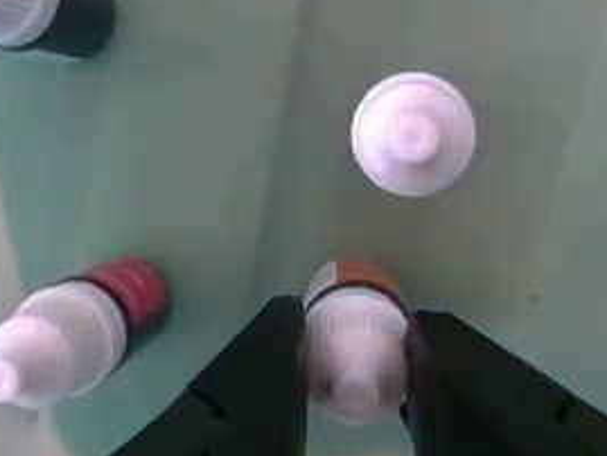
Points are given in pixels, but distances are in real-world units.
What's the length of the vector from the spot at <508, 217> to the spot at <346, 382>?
around 5.7 cm

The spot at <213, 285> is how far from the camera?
around 14.7 cm

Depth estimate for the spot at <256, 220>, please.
around 14.4 cm

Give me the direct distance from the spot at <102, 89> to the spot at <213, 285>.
around 4.5 cm

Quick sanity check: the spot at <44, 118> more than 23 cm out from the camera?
no

